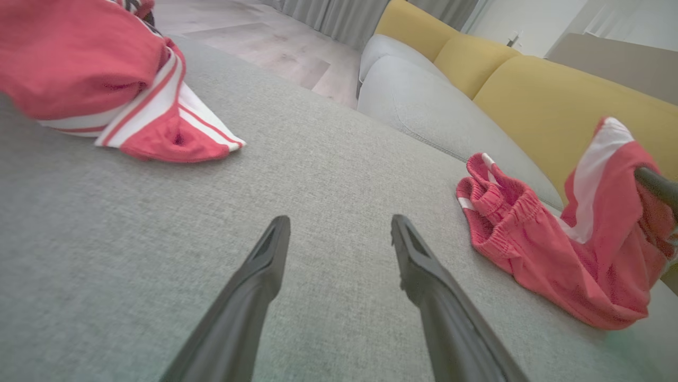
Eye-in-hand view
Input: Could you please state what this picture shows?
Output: The picture shows a close view across a grey fabric surface, with red and white garments at the left and right and two dark gripper fingers in the foreground.
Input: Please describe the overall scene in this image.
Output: Two dark gripper fingers extend over a grey fabric surface, with red cloth bearing white bands on either side. At the right, a dark, rod-like object touches the red cloth. Behind the surface are grey and yellow sofa cushions, a pale wood-patterned floor and grey curtains.
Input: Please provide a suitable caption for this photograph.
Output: Red garments with white trim lie on a grey upholstered surface before a robotic gripper.
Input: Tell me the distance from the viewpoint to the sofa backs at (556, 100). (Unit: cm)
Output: 91.6 cm
